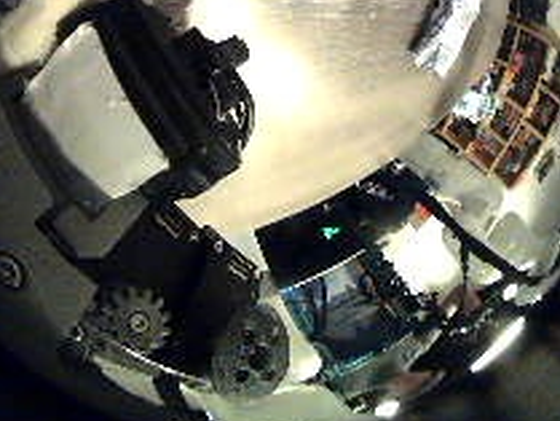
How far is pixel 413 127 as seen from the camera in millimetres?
257

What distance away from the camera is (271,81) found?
0.305 feet

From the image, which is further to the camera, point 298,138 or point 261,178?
point 261,178

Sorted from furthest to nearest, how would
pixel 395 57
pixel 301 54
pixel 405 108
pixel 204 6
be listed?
pixel 405 108
pixel 395 57
pixel 301 54
pixel 204 6

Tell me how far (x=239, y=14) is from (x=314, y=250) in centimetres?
51.3

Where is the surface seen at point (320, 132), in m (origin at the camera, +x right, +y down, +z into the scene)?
(0.032, -0.057, 0.153)

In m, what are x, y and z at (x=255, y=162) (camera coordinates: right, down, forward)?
(-0.017, -0.034, 0.149)

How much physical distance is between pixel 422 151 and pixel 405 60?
354 mm

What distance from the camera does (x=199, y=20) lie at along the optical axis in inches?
1.99

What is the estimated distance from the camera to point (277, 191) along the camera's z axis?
20.4cm

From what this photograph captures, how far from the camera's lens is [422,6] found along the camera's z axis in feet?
0.288

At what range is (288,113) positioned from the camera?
4.72 inches

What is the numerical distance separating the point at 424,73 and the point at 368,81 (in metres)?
0.105

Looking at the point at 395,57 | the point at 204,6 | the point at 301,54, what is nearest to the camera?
the point at 204,6

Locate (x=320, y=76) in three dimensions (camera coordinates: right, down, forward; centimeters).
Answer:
(2.7, -7.5, 10.4)

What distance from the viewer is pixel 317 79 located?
10.5 cm

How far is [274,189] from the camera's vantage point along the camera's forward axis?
19.7cm

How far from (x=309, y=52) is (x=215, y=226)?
186mm

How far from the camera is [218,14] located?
2.02 inches

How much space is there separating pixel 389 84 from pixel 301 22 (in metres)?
0.117

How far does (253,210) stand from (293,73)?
148 millimetres

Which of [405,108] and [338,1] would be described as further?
[405,108]
